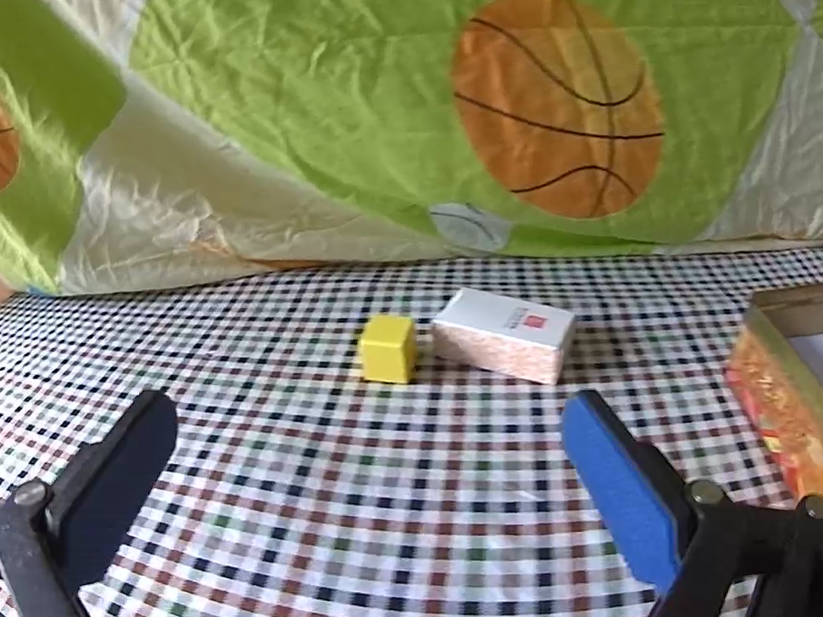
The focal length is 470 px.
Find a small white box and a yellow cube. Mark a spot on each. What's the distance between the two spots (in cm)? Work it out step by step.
Small white box: at (497, 333), depth ≈ 24.7 cm
Yellow cube: at (388, 340), depth ≈ 25.0 cm
Gap in the image plane ≈ 6.0 cm
Depth gap = 25.0 - 24.7 = 0.3 cm
Straight-line distance = √(gap in the image plane² + depth gap²) = √(6.0² + 0.3²) = 6.0 cm
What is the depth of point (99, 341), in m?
0.327
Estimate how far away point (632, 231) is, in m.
0.321
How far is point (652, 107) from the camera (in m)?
0.269
